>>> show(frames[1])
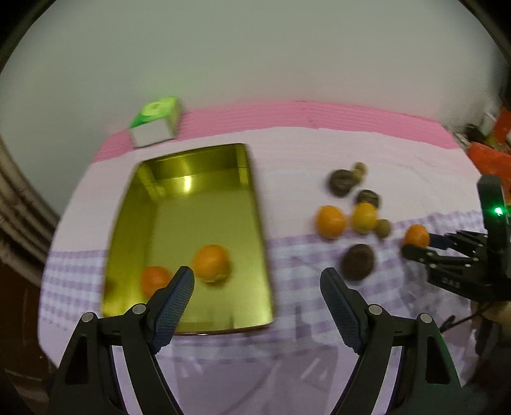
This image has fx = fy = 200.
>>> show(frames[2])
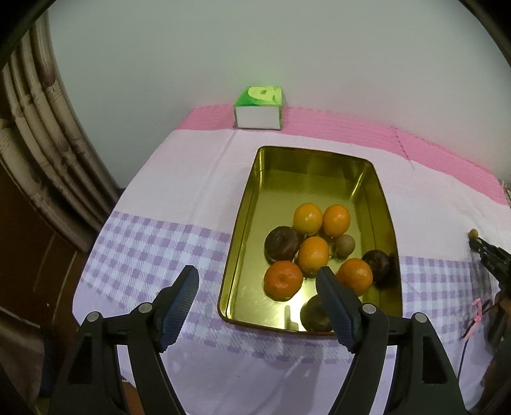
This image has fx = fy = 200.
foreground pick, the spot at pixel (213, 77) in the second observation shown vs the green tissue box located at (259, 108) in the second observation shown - the green tissue box located at (259, 108) in the second observation shown
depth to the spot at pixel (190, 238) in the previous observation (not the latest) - 23.4 centimeters
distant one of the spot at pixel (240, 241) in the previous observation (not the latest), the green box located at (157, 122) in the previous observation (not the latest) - the green box located at (157, 122) in the previous observation (not the latest)
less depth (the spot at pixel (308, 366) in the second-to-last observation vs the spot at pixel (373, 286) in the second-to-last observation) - the spot at pixel (308, 366) in the second-to-last observation
